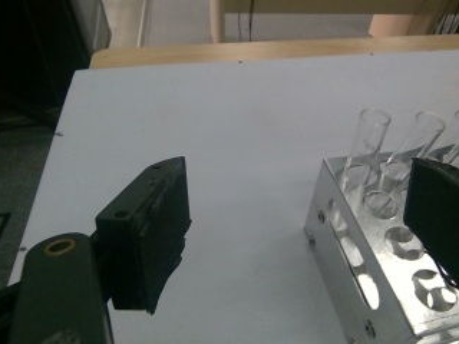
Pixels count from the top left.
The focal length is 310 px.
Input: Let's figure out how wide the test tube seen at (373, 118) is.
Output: ~14 millimetres
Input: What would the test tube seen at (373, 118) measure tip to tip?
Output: ~44 millimetres
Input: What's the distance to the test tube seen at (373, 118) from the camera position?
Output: ~154 millimetres
